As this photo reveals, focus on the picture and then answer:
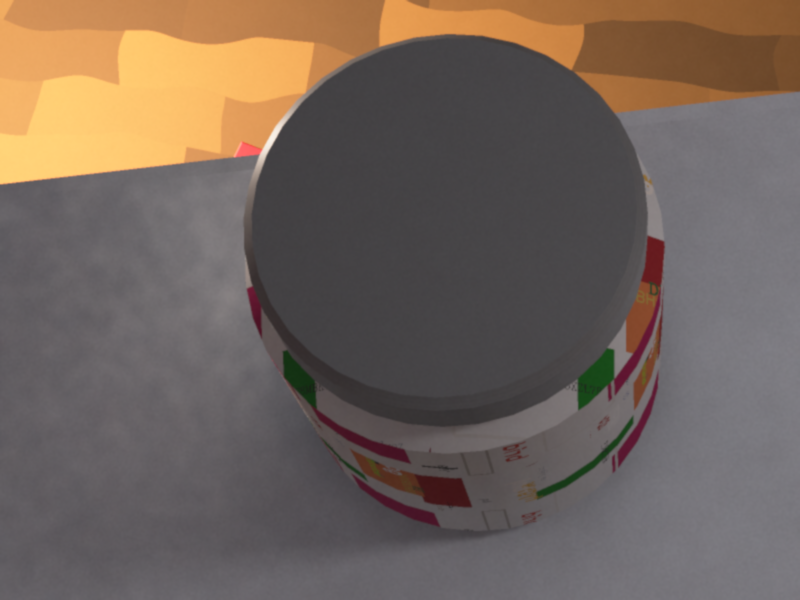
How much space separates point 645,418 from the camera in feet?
1.374

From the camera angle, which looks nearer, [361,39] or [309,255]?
[309,255]

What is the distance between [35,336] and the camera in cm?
45.7

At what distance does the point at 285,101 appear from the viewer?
0.984 meters

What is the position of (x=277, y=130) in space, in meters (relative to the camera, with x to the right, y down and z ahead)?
(-0.024, -0.033, 0.363)

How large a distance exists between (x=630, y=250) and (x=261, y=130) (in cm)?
65.1

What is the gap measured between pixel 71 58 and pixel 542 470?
0.683 metres

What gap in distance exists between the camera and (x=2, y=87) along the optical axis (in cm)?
100.8

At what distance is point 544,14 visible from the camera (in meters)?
0.982

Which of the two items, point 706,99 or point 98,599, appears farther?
point 706,99

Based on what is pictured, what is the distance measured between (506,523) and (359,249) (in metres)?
0.093

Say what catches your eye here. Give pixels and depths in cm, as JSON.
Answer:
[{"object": "jar", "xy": [460, 278], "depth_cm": 34.6}]

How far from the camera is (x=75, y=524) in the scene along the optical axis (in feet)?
1.441

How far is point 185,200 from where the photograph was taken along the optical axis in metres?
0.464

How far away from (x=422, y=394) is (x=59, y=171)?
2.227 ft

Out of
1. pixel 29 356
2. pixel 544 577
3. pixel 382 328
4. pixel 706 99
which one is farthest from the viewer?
pixel 706 99

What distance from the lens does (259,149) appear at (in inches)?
34.29

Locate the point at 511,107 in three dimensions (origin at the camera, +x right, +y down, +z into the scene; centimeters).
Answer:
(2.2, -3.7, 35.7)
